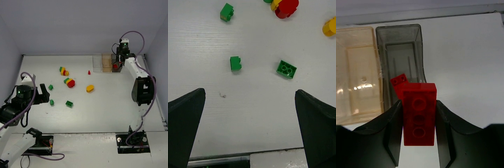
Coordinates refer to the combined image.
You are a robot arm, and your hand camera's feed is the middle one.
In the photo, does the yellow lego seen at (334, 25) appear to the left of the hand?
No.
how much further forward from the fingertips to the yellow lego seen at (334, 25)
Use a full sentence.
The forward offset of the yellow lego seen at (334, 25) from the gripper's fingertips along the gripper's axis is 11.5 inches.
